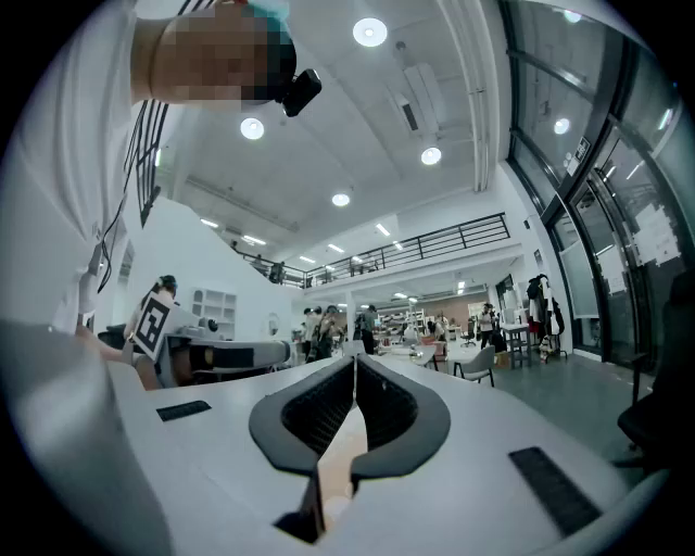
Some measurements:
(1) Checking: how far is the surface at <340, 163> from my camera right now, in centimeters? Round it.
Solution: 432
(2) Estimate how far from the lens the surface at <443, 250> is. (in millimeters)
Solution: 4370
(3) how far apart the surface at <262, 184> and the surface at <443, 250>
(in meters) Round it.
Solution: 6.23
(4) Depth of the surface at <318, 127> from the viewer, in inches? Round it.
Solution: 129
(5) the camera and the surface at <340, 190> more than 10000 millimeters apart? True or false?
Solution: False
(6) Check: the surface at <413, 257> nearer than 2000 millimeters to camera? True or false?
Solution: False
